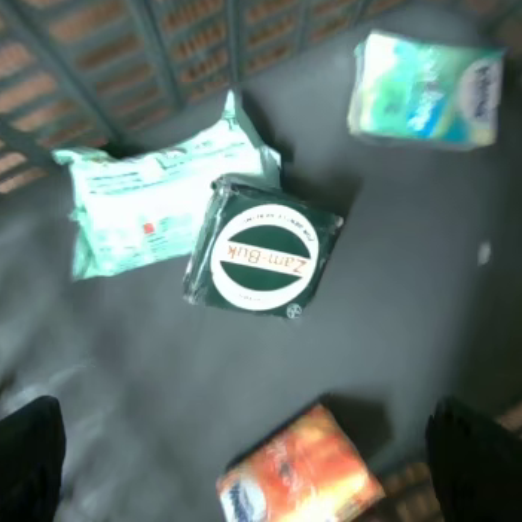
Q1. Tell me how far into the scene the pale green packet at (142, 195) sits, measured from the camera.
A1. Estimated at 9.2 inches.

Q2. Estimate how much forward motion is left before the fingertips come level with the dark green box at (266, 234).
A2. I'd say 5.5 inches.

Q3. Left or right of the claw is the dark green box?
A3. Hmm, right.

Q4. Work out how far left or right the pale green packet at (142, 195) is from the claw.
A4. 1.9 inches left.

